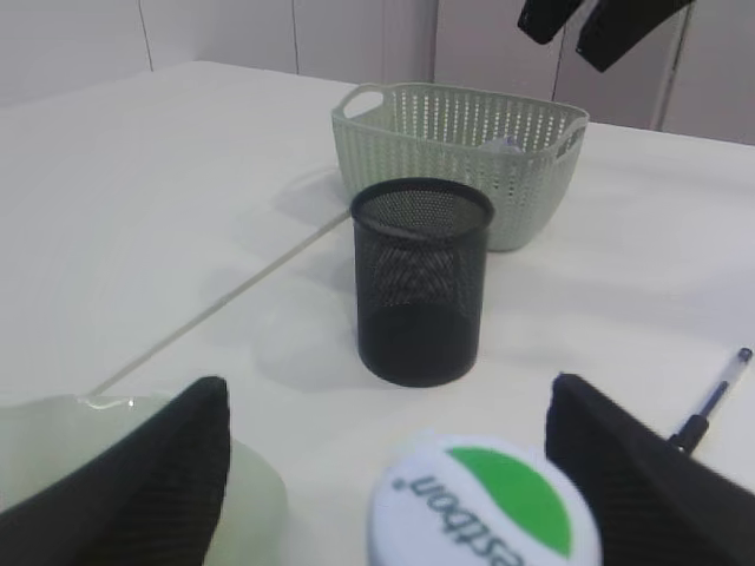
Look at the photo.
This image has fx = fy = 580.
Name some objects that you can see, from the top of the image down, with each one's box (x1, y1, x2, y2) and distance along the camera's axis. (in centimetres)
1. light green plastic basket: [333, 84, 589, 251]; 42.8 cm
2. black mesh pen holder: [352, 178, 493, 387]; 30.1 cm
3. black pen: [669, 348, 753, 454]; 30.9 cm
4. light green bowl: [0, 395, 287, 566]; 26.5 cm

